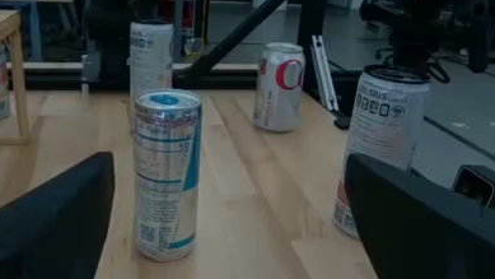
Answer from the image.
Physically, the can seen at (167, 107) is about 5.6 inches in length.
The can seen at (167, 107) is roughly 1.9 inches across.
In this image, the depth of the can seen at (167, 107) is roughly 12.2 inches.
